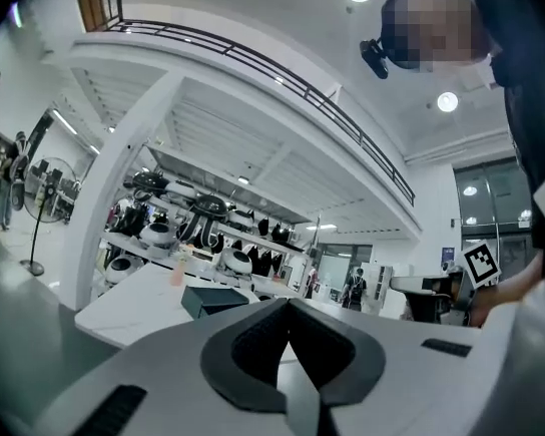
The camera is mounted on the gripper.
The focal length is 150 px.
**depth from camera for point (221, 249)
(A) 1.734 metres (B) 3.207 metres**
(A)

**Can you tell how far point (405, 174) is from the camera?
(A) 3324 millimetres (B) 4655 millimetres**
(A)

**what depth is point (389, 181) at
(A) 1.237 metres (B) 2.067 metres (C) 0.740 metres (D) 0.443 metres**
(B)

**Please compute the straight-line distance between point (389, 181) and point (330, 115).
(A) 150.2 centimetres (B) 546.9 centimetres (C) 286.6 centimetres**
(A)

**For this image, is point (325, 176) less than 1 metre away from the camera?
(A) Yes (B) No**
(B)

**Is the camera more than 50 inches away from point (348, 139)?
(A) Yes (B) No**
(A)

